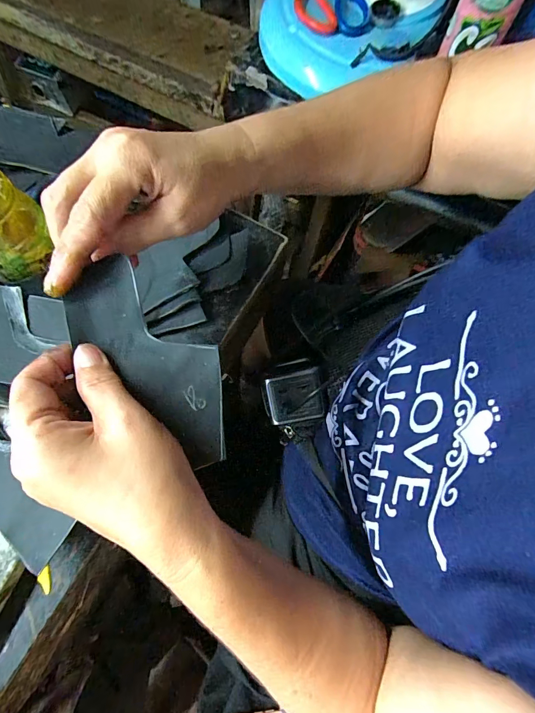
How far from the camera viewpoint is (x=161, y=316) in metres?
0.317

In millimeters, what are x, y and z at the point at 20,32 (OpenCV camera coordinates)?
(-648, -823, 980)

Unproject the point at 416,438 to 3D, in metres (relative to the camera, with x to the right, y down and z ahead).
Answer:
(0.090, 0.053, 0.219)

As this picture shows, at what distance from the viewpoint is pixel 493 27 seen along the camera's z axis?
45.5cm

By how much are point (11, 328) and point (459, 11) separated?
0.571 meters

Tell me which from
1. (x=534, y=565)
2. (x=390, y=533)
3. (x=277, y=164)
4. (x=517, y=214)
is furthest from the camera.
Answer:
(x=277, y=164)

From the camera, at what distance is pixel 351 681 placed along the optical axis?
0.187m

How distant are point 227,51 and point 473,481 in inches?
40.99

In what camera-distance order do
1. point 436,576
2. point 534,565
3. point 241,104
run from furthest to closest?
point 241,104
point 436,576
point 534,565

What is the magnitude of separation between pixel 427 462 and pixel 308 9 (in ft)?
2.091

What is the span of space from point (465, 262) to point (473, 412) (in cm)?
11.0

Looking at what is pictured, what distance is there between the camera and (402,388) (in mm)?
250

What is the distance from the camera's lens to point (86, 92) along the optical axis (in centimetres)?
110.8

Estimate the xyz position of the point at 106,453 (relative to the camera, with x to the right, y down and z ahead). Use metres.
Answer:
(-0.071, 0.043, 0.143)

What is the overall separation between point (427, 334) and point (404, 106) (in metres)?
0.175

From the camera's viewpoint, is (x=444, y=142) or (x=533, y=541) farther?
(x=444, y=142)

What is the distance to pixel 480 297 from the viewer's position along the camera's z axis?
22.8 cm

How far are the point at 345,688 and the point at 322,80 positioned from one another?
2.240 feet

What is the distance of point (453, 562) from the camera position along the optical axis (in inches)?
6.73

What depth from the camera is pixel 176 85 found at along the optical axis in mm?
874

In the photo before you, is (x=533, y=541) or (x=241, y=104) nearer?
(x=533, y=541)

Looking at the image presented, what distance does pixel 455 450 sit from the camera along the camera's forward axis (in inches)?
7.61
